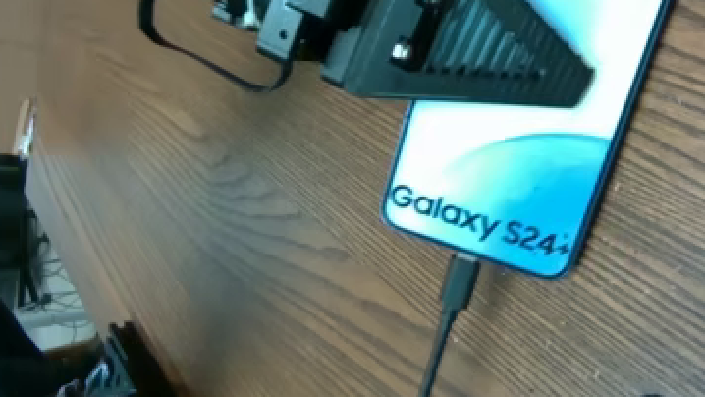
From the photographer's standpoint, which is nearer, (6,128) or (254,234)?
(254,234)

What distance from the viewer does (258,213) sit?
0.413 m

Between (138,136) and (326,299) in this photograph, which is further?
(138,136)

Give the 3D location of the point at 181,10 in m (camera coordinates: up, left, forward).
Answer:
(0.148, 0.134, 0.504)

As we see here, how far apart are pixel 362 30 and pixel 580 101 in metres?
0.083

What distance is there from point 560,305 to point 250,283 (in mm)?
230

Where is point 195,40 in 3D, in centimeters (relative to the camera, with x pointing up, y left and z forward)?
(12.0, 11.8, 48.5)

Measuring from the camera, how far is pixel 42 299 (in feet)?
10.718

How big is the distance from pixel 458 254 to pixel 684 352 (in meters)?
0.096

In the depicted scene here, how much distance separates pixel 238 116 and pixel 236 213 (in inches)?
2.56

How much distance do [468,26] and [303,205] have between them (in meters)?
0.187

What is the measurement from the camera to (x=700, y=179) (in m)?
0.205

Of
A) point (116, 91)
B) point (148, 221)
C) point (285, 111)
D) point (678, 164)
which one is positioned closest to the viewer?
point (678, 164)

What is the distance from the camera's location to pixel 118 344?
54.7cm

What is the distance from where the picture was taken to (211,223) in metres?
0.463

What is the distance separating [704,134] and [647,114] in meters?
0.021

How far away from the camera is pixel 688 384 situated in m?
0.208

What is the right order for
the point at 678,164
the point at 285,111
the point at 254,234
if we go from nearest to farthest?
the point at 678,164
the point at 285,111
the point at 254,234

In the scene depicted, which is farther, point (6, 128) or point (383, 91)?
point (6, 128)

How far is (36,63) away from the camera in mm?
812

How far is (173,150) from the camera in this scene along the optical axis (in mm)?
510

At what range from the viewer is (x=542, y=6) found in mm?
238

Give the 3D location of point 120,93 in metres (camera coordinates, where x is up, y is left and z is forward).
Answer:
(0.098, 0.216, 0.602)
